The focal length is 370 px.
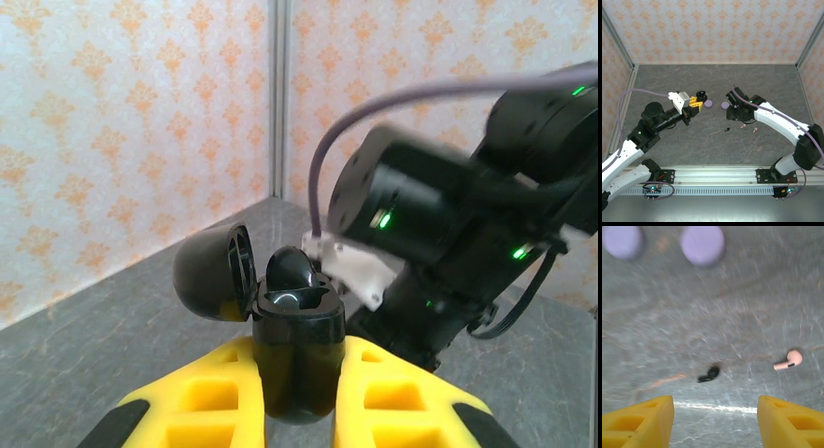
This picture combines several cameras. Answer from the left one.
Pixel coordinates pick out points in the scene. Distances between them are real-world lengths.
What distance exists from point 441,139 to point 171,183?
535mm

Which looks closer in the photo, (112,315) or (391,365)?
(391,365)

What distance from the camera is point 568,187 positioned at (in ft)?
0.566

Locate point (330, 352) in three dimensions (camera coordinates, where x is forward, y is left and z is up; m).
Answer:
(0.073, -0.007, -0.025)

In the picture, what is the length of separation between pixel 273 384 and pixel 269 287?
21mm

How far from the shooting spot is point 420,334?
0.247 meters

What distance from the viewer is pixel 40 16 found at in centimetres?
48.1

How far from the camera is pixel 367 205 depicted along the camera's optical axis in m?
0.190

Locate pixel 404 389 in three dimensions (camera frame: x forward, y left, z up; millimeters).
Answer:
(67, -20, -30)

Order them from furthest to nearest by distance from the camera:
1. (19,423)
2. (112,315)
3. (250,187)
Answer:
(250,187) > (112,315) > (19,423)

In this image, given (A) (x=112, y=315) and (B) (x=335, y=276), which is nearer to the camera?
(B) (x=335, y=276)

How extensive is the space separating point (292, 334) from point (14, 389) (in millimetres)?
545

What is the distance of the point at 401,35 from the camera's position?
67.6 cm

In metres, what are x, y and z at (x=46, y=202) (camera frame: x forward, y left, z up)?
(0.555, 0.378, 0.033)

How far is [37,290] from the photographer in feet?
1.920

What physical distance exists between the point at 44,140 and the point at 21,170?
5.2 centimetres

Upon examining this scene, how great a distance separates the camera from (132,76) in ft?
1.974

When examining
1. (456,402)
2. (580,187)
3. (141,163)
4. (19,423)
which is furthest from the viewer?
(141,163)

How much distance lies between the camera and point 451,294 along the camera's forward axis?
233 millimetres

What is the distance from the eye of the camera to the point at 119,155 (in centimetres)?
62.6

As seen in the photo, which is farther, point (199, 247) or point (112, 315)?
point (112, 315)

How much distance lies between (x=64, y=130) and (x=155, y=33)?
0.727 feet

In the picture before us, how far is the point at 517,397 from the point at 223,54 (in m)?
0.756
